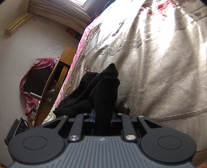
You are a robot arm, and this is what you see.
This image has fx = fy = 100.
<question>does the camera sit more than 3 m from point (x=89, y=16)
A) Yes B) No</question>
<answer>B</answer>
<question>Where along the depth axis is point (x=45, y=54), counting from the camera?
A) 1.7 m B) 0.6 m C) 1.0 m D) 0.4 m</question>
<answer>A</answer>
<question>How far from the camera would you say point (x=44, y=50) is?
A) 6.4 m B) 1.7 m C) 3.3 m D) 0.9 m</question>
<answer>B</answer>
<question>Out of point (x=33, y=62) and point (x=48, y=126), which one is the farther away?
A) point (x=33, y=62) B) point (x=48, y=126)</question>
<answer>A</answer>
